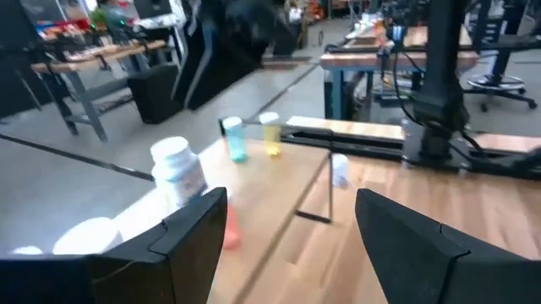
[request] Report the distance the small bottle at (232, 123) lies ahead of the fingertips along the gripper's heading. In metres, please.
[reply] 0.287 m.
[request] How far are the gripper fingertips from the white cap at (269, 116)? In metres, please.
[reply] 0.294 m.
[request] Should the hand be moved left or right to match up with the small bottle at (232, 123)?
[reply] Left.
